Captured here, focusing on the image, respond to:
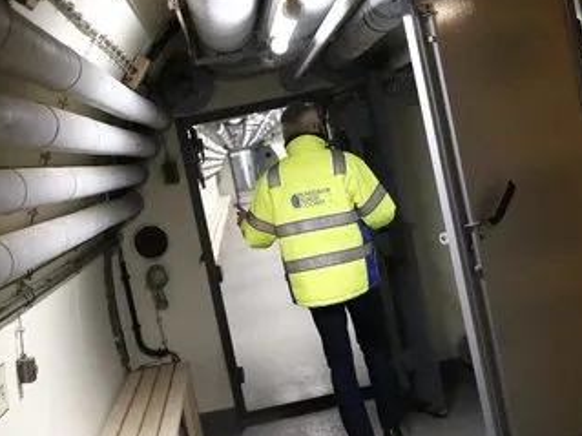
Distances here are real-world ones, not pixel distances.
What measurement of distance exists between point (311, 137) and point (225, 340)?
164 centimetres

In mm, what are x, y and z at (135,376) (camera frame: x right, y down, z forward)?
(-899, 925, 4923)

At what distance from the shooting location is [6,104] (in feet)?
6.31

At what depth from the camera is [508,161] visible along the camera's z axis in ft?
10.3

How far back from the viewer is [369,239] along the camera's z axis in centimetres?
426

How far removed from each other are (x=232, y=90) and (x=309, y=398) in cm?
203

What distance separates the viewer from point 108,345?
176 inches

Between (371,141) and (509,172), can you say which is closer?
(509,172)

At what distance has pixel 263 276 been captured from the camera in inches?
395

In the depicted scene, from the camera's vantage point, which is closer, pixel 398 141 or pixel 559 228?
pixel 559 228

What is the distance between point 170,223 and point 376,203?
5.34ft

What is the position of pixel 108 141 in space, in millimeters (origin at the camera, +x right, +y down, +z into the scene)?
(-676, -284, 3189)

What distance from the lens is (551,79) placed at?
3217mm

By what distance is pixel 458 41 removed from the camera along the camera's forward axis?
3.06m

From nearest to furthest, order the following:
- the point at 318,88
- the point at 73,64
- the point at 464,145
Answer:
the point at 73,64 → the point at 464,145 → the point at 318,88

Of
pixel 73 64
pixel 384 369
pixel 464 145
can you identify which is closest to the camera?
pixel 73 64

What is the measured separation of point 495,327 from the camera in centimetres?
306

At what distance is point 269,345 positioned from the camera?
6.92 metres

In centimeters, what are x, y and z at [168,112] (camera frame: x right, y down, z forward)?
(-74, -64, 518)

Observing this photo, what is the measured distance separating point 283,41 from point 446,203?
3.46ft

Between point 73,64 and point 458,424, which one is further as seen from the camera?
point 458,424

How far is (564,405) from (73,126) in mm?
2055

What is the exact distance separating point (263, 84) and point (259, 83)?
0.03 meters
